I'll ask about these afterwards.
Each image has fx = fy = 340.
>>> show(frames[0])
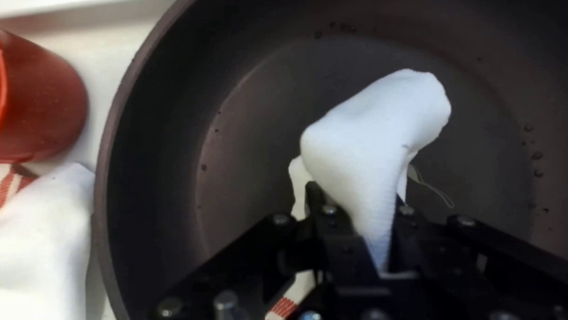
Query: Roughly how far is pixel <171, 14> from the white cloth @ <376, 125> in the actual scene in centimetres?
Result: 12.9 cm.
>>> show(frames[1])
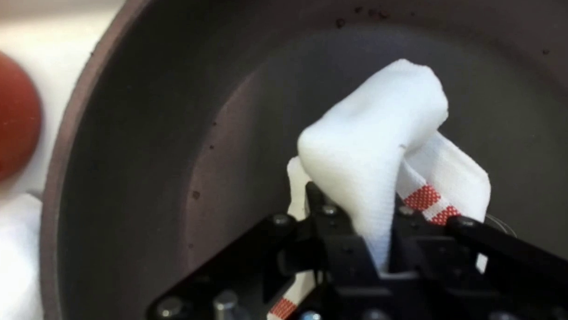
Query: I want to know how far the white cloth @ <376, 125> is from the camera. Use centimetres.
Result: 13.3 cm.
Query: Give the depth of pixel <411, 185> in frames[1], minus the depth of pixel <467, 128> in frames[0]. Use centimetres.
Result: -7.6 cm.
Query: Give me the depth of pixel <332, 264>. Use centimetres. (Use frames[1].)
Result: 8.9 cm.
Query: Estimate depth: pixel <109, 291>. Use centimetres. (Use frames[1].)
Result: 15.9 cm.
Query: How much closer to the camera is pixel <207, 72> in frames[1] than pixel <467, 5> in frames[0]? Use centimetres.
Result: 2.9 cm.
